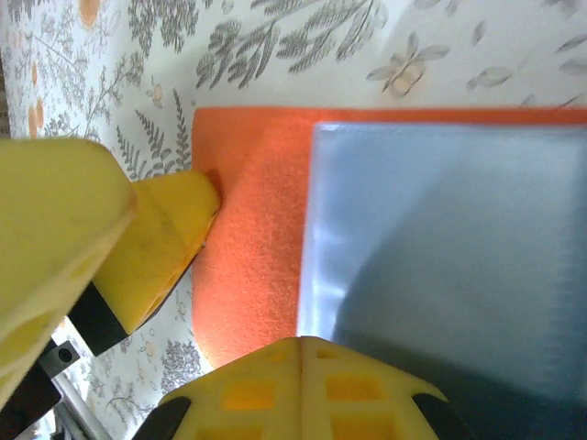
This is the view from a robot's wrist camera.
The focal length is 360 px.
Question: What depth does the camera see pixel (282, 324) at? Use millimetres.
Answer: About 119 millimeters.

Question: Find the depth of pixel (303, 34). Use millimetres.
Answer: About 104 millimeters.

Question: In this image, which is closer: pixel (539, 44) or pixel (332, 228)?
Answer: Pixel (539, 44).

Question: Estimate depth: pixel (315, 384). Use millimetres.
Answer: About 67 millimeters.

Question: Work out how far pixel (555, 134) is from pixel (391, 346). Use millimetres.
Answer: About 56 millimeters.

Question: Which has the larger distance to the camera, pixel (391, 346) or pixel (555, 134)?
Answer: Pixel (391, 346).

